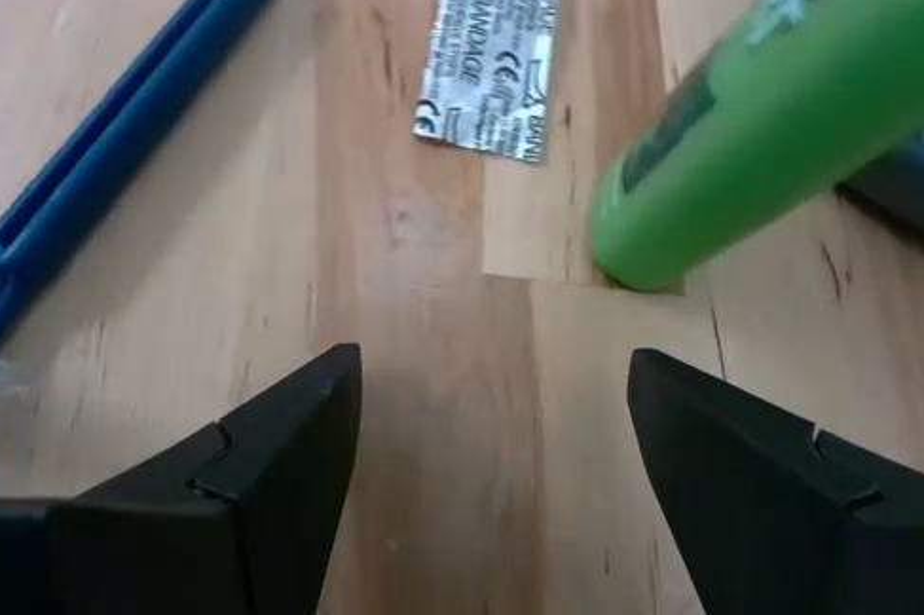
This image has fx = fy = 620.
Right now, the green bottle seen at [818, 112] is 6.4 cm from the gripper tips.
